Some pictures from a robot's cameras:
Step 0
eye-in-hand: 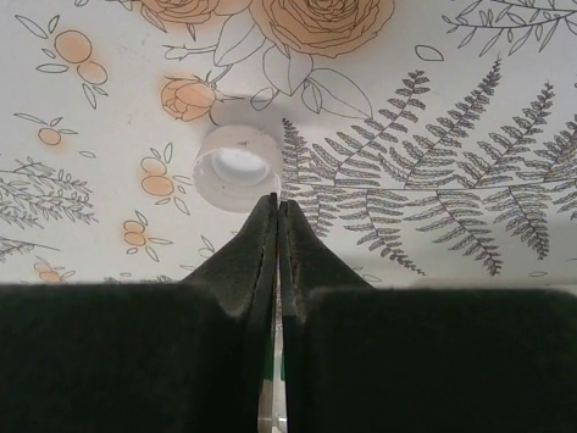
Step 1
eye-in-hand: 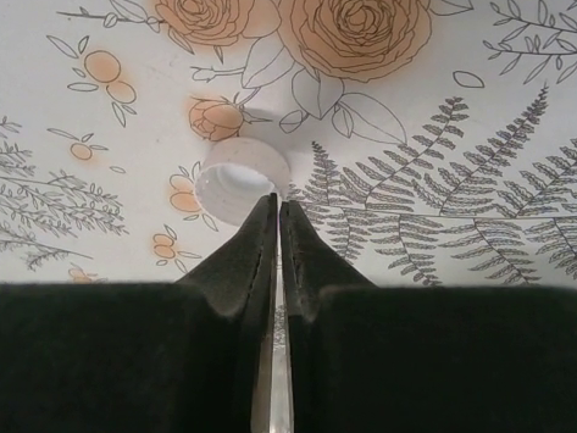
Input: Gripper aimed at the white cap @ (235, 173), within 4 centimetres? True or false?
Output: true
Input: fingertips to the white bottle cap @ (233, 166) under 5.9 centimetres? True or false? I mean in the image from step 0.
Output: true
